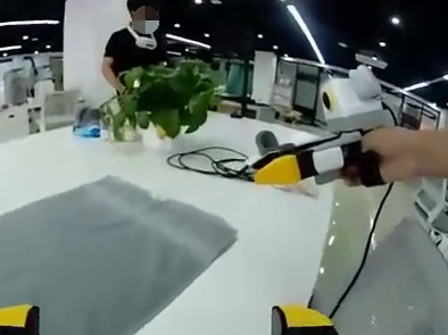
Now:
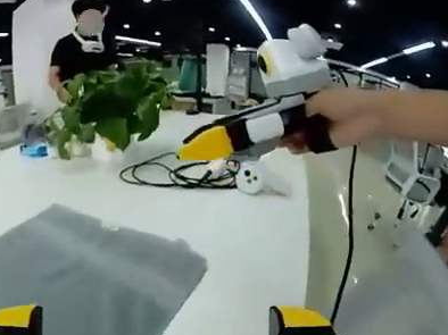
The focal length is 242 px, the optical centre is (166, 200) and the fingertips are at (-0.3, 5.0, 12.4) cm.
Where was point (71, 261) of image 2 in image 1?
[123, 218]
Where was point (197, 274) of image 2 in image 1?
[228, 241]
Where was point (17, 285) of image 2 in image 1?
[69, 233]
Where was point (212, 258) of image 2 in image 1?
[242, 232]
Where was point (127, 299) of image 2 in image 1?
[168, 251]
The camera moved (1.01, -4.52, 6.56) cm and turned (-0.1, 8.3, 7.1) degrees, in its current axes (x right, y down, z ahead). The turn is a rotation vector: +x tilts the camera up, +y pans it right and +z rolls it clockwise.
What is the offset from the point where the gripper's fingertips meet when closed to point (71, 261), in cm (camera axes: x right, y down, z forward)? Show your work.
Same point in image 1: (123, 218)
Lens distortion: too large to triangulate
Depth by eye: about 33.2 cm
Right of the camera: about -14.3 cm
Down from the camera: about 9.2 cm
Offset = (right, down, depth) - fingertips = (-14.3, 9.2, 33.2) - (-0.3, 5.0, 12.4) = (-14.0, 4.2, 20.8) cm
Would the fingertips close on that exact spot? no
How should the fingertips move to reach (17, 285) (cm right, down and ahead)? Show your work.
Same point in image 1: (69, 233)
Lens distortion: too large to triangulate
Depth by eye: about 27.7 cm
Right of the camera: about -21.0 cm
Down from the camera: about 12.0 cm
Offset = (right, down, depth) - fingertips = (-21.0, 12.0, 27.7) - (-0.3, 5.0, 12.4) = (-20.7, 7.0, 15.3) cm
Would the fingertips close on that exact spot? no
